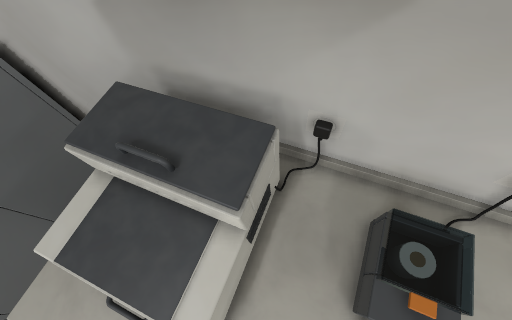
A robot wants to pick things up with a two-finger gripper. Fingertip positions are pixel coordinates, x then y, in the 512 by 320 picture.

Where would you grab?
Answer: [[140, 166], [151, 150]]

